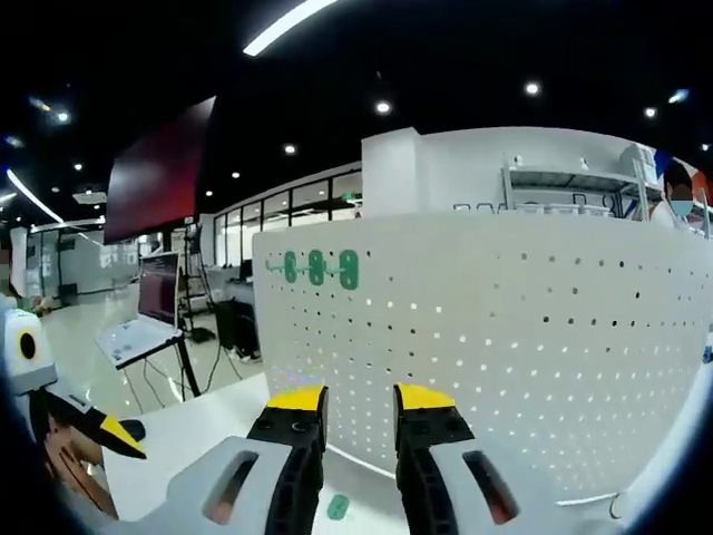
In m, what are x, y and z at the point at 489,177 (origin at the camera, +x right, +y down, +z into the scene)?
(1.425, -1.084, 2.162)

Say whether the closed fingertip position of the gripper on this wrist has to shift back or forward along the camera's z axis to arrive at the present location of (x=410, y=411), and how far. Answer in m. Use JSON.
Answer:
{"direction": "back", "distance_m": 0.046}

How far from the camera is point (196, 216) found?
43.8 centimetres

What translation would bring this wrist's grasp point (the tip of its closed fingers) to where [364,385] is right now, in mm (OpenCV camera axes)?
(-6, 80, 143)

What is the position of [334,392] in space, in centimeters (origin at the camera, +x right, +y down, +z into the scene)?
(-3.7, 16.6, 30.3)

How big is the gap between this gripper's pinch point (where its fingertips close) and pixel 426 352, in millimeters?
111

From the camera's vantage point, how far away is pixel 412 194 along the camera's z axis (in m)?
2.405

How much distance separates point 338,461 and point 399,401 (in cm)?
33.2

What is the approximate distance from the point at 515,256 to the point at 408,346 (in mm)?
136

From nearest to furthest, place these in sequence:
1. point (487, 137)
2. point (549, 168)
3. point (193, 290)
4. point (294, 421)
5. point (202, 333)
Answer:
1. point (294, 421)
2. point (549, 168)
3. point (487, 137)
4. point (202, 333)
5. point (193, 290)

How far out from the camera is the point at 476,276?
0.617 feet

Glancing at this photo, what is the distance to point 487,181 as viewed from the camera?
2.182m

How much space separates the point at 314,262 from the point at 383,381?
169mm

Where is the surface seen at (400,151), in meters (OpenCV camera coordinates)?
(0.461, -1.444, 2.428)

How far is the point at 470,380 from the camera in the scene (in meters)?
0.196

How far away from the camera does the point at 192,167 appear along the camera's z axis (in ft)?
1.357

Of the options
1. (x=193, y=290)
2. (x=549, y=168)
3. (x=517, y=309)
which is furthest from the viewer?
(x=193, y=290)

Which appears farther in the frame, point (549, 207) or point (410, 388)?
point (549, 207)

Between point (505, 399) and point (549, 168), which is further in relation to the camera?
point (549, 168)

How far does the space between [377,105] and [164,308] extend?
2.486 m

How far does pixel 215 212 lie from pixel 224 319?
4.744 meters

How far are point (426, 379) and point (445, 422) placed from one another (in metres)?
0.167

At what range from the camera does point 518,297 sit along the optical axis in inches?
6.58

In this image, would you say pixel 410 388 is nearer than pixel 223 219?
Yes

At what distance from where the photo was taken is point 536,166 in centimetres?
142.2

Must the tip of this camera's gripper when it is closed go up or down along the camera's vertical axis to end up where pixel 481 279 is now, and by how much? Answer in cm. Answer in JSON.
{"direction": "up", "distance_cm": 5.2}

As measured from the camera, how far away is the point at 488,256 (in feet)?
0.591
